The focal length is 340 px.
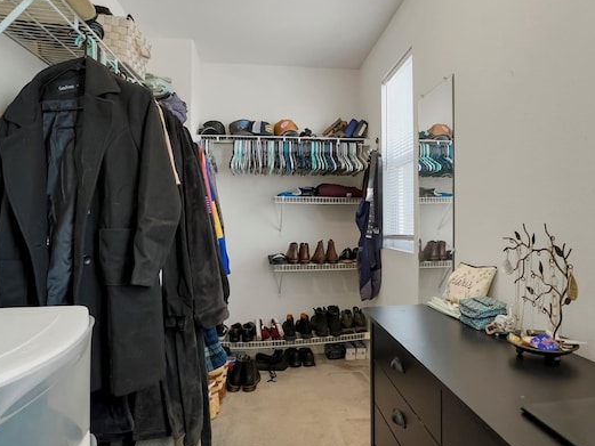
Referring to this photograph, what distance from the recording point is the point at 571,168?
98 centimetres

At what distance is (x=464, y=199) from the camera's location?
1546mm

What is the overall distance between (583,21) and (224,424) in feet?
8.25

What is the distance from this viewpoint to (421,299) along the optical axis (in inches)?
79.2

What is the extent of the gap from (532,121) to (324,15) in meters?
1.78

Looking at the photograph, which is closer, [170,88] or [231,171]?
[170,88]

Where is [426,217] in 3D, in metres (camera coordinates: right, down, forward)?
(0.75, -0.03, 1.94)

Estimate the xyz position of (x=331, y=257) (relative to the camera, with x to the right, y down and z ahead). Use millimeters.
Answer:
(313, 304, 3033)

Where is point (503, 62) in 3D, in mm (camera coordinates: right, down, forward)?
(802, -628, 1277)

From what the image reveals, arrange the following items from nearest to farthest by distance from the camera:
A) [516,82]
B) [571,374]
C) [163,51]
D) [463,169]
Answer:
[571,374] < [516,82] < [463,169] < [163,51]

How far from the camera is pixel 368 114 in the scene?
10.0 ft

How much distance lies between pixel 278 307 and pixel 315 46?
2329mm

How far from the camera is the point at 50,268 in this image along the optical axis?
1.05 metres

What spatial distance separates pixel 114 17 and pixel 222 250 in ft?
4.08

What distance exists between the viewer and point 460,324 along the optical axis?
1243 mm

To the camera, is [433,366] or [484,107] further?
[484,107]

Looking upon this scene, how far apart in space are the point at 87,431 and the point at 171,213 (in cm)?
63

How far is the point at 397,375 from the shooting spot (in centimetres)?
114

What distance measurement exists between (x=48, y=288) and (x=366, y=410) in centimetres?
197

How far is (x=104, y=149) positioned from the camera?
1.10 meters

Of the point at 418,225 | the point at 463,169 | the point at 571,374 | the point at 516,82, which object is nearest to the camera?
the point at 571,374

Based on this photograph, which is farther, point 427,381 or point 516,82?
point 516,82

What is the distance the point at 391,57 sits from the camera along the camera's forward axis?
2458 mm
